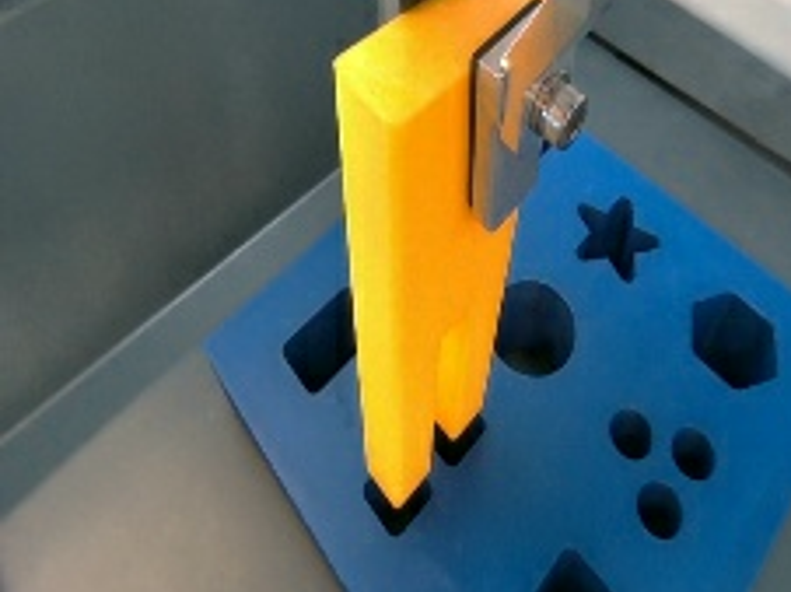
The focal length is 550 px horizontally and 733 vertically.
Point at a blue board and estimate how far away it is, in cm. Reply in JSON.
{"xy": [635, 467], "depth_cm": 23.4}
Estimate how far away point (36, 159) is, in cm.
27.6
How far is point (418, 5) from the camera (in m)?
0.124
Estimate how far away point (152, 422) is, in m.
0.304
